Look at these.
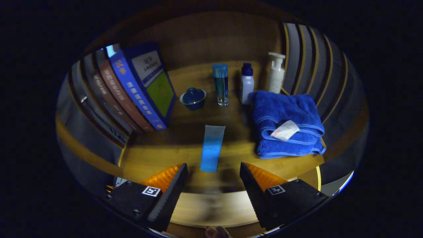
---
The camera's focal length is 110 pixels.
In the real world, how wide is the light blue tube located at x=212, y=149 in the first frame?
38 mm
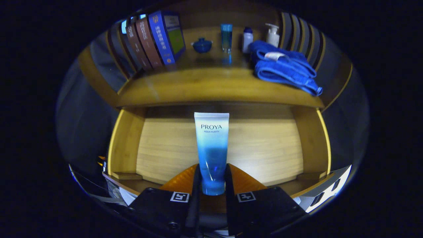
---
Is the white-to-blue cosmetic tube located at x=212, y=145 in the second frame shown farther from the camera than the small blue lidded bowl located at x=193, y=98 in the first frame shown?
nope
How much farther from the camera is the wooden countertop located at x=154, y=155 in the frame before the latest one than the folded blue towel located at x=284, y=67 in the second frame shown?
62 mm
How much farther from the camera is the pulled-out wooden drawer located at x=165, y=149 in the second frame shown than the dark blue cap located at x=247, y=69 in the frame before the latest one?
53 mm
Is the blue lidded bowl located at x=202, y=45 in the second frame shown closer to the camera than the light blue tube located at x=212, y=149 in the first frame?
nope
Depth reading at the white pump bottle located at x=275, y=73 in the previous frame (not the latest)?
220 mm
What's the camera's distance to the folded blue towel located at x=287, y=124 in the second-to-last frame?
150 mm
